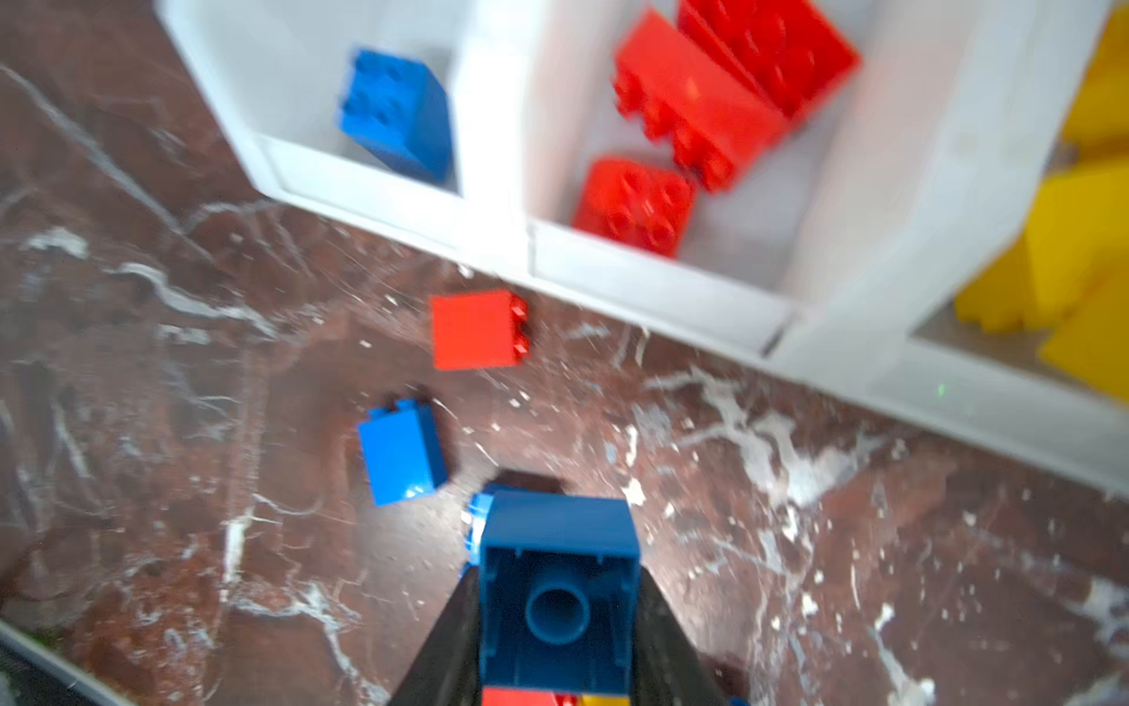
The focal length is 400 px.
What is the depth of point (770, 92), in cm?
14.7
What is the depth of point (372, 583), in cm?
20.8
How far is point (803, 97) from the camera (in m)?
0.144
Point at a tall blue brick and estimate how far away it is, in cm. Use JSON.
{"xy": [397, 435], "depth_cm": 18.8}
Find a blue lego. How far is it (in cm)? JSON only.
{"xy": [394, 109], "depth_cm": 15.7}
